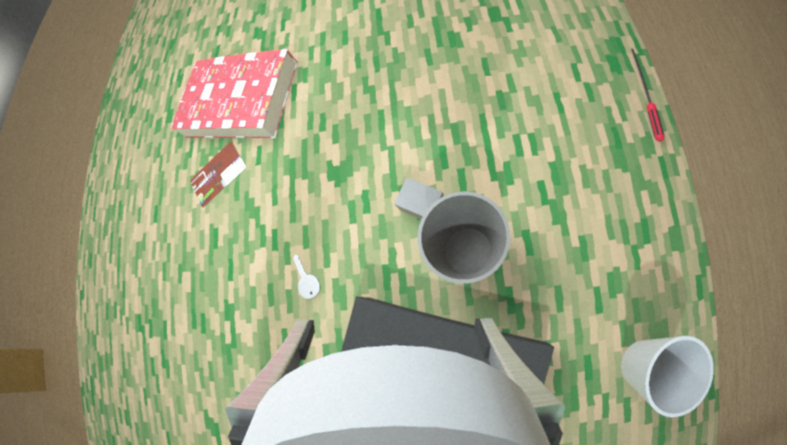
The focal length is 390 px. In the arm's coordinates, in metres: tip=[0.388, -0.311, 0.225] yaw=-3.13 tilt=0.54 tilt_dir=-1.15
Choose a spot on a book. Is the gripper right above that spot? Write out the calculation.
Book: at (236, 95)
Where the gripper would land: (445, 313)
Error right in the image ~ -0.260 m
Error up in the image ~ 0.276 m
Image right, in the arm's axes = (cos(yaw), sin(yaw)) = (cos(-3.13), sin(-3.13)) = (-1.000, -0.012)
Image up, in the arm's axes = (-sin(yaw), cos(yaw)) = (0.012, -1.000)
Move = error right * image right + error up * image up = -0.260 * (-1.000, -0.012) + 0.276 * (0.012, -1.000) = (0.263, -0.273) m
Target = tip + move = (0.388, -0.311) + (0.263, -0.273) = (0.651, -0.584) m
Length of the move = sqrt(0.263**2 + (-0.273)**2) = 0.379 m
Lined up (within 0.02 m)? 0.379 >= 0.02, so no
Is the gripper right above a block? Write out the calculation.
Block: at (417, 197)
Where the gripper would land: (445, 313)
Error right in the image ~ -0.023 m
Error up in the image ~ 0.115 m
Image right, in the arm's axes = (cos(yaw), sin(yaw)) = (cos(-3.13), sin(-3.13)) = (-1.000, -0.012)
Image up, in the arm's axes = (-sin(yaw), cos(yaw)) = (0.012, -1.000)
Move = error right * image right + error up * image up = -0.023 * (-1.000, -0.012) + 0.115 * (0.012, -1.000) = (0.024, -0.115) m
Target = tip + move = (0.388, -0.311) + (0.024, -0.115) = (0.412, -0.426) m
Length of the move = sqrt(0.024**2 + (-0.115)**2) = 0.117 m
Lined up (within 0.02 m)? 0.117 >= 0.02, so no
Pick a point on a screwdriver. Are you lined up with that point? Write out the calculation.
Screwdriver: at (651, 108)
Where the gripper would land: (445, 313)
Error right in the image ~ 0.253 m
Error up in the image ~ 0.210 m
Image right, in the arm's axes = (cos(yaw), sin(yaw)) = (cos(-3.13), sin(-3.13)) = (-1.000, -0.012)
Image up, in the arm's axes = (-sin(yaw), cos(yaw)) = (0.012, -1.000)
Move = error right * image right + error up * image up = 0.253 * (-1.000, -0.012) + 0.210 * (0.012, -1.000) = (-0.250, -0.213) m
Target = tip + move = (0.388, -0.311) + (-0.250, -0.213) = (0.138, -0.524) m
Length of the move = sqrt((-0.250)**2 + (-0.213)**2) = 0.328 m
Lined up (within 0.02 m)? 0.328 >= 0.02, so no
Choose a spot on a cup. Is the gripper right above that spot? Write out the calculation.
Cup: at (463, 237)
Where the gripper would land: (445, 313)
Error right in the image ~ 0.021 m
Error up in the image ~ 0.077 m
Image right, in the arm's axes = (cos(yaw), sin(yaw)) = (cos(-3.13), sin(-3.13)) = (-1.000, -0.012)
Image up, in the arm's axes = (-sin(yaw), cos(yaw)) = (0.012, -1.000)
Move = error right * image right + error up * image up = 0.021 * (-1.000, -0.012) + 0.077 * (0.012, -1.000) = (-0.020, -0.077) m
Target = tip + move = (0.388, -0.311) + (-0.020, -0.077) = (0.368, -0.388) m
Length of the move = sqrt((-0.020)**2 + (-0.077)**2) = 0.080 m
Lined up (within 0.02 m)? 0.080 >= 0.02, so no
